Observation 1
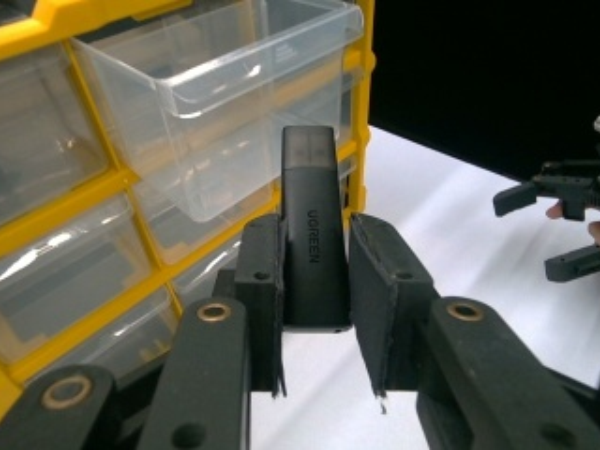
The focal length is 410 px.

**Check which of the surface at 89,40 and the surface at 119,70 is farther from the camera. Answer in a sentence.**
Between the surface at 119,70 and the surface at 89,40, the one that lies farther from the camera is the surface at 89,40.

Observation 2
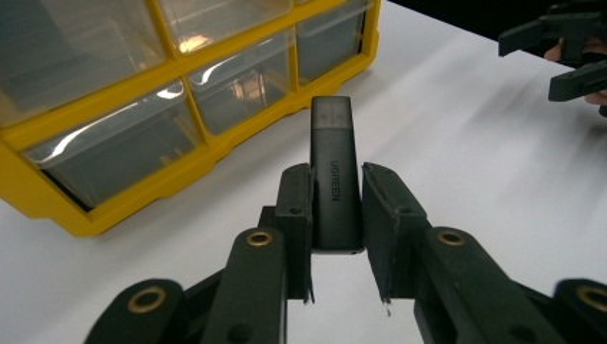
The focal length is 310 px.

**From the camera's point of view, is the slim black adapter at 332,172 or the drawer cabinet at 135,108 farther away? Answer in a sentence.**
Looking at the drawer cabinet at 135,108 and the slim black adapter at 332,172, the one further back is the drawer cabinet.

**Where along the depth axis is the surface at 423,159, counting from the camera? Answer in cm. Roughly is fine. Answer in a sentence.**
In this image, the depth of the surface at 423,159 is roughly 33 centimetres.

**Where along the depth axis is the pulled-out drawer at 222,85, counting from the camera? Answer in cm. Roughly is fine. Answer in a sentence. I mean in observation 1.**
The camera's distance to the pulled-out drawer at 222,85 comes out to 16 centimetres.

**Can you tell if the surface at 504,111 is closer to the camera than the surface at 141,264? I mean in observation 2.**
nope

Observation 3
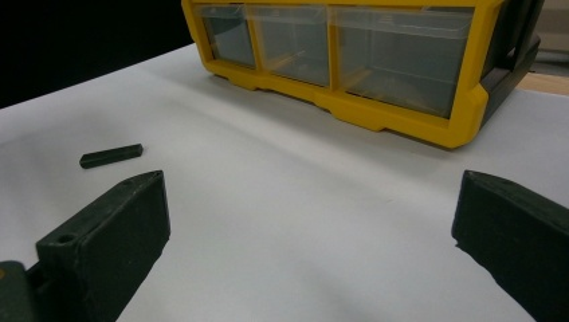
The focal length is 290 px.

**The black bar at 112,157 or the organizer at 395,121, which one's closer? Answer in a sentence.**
In the depth comparison of the organizer at 395,121 and the black bar at 112,157, the closer one is the organizer.

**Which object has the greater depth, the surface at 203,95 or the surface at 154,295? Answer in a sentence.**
Looking at the surface at 203,95 and the surface at 154,295, the one further back is the surface at 203,95.

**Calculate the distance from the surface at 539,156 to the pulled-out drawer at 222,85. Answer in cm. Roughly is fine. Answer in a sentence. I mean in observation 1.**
The actual distance between the surface at 539,156 and the pulled-out drawer at 222,85 is close to 139 centimetres.

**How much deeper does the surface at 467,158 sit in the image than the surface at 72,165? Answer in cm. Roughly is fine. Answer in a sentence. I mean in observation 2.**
The depth gap between the surface at 72,165 and the farther surface at 467,158 is 10 centimetres.

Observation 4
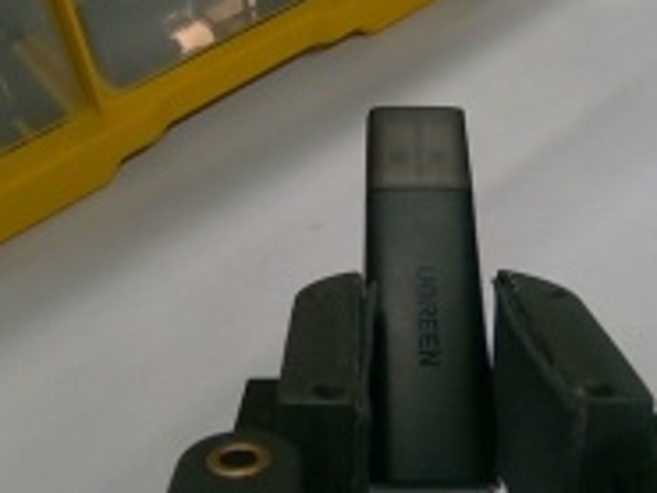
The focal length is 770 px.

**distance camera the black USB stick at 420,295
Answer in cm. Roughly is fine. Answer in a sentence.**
The black USB stick at 420,295 has a depth from the camera of 10 centimetres.

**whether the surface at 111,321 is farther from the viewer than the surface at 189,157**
nope

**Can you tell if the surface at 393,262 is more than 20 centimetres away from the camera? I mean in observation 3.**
nope

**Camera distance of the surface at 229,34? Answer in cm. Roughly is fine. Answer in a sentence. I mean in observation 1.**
The image puts the surface at 229,34 at a depth of 24 centimetres.

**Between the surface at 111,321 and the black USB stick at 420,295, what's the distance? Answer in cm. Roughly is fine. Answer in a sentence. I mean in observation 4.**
From the surface at 111,321 to the black USB stick at 420,295 it is 19 centimetres.

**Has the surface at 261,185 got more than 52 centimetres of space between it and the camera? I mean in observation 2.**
nope

